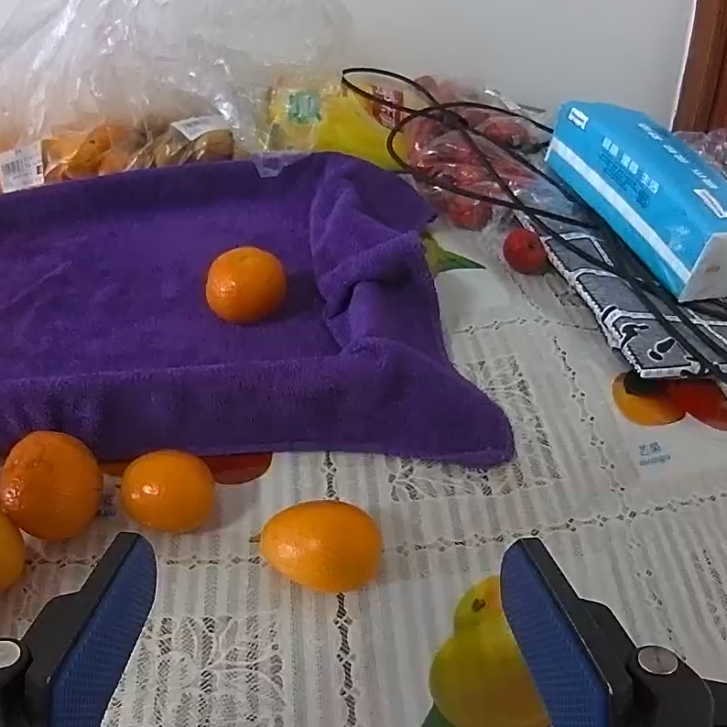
Query: For this photo, is the purple towel or the oval kumquat closer to the camera?
a: the purple towel
b: the oval kumquat
Result: b: the oval kumquat
Query: Measure the width of the oval kumquat from the image.
a: 3cm
b: 2cm
c: 4cm
Result: c: 4cm
Query: How far is the blue tissue pack from me, looking through this camera?
a: 27cm
b: 16cm
Result: a: 27cm
